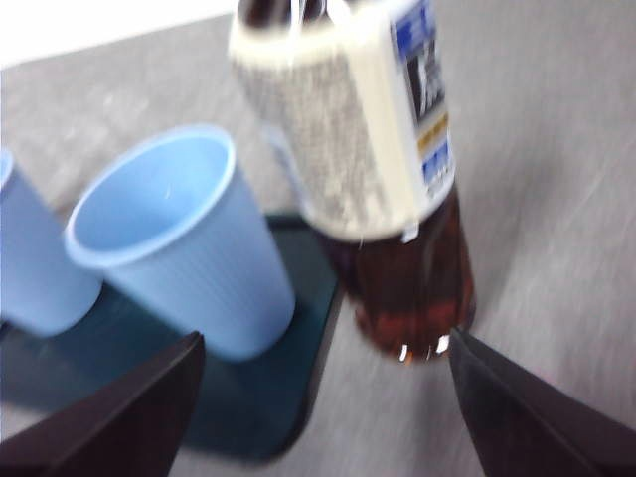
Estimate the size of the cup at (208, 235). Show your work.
True span ≈ 11.6 cm
Edge pixels: (109, 170), (292, 290)
Span in the image = √((292 − 109)² + (290 − 170)²) = 219 px
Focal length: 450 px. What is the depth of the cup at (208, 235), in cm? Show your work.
Depth = focal length × true span / span in the image = 450 × 11.6 / 219 = 23.8 cm
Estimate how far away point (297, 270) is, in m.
0.288
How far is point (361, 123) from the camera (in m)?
0.120
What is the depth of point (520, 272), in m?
0.244
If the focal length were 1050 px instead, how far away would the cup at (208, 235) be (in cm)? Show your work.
Depth = focal length × true span / span in the image = 1050 × 11.6 / 219 = 55.6 cm
